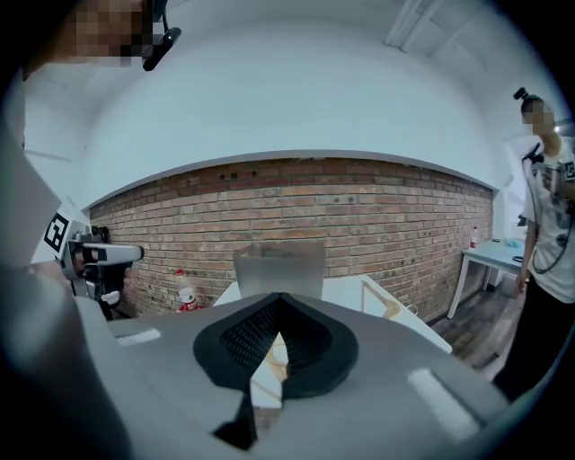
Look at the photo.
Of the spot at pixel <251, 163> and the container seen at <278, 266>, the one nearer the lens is the container seen at <278, 266>.
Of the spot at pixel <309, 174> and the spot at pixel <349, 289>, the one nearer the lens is the spot at pixel <349, 289>.
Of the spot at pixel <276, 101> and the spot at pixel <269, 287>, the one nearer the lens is the spot at pixel <269, 287>.
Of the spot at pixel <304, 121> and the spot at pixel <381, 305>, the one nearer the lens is the spot at pixel <381, 305>.
